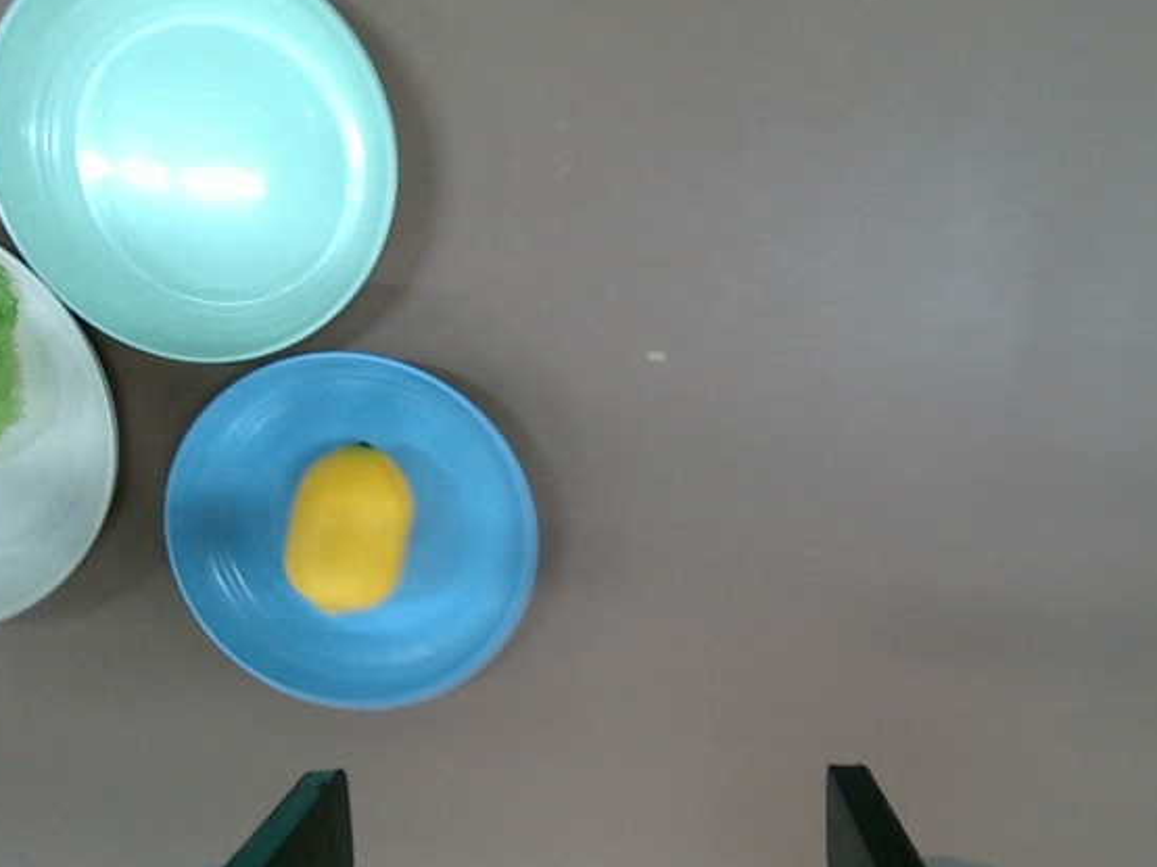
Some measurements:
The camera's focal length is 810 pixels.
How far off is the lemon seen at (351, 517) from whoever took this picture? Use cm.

39.9 centimeters, roughly.

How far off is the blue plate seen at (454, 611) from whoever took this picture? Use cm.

45.4 centimeters, roughly.

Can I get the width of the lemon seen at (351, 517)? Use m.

My estimate is 0.057 meters.

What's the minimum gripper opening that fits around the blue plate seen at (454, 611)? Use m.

Around 0.197 meters, I'd say.

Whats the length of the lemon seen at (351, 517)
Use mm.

Around 86 millimeters long.

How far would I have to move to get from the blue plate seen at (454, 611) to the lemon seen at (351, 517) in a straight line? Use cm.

approx 8.6 centimeters

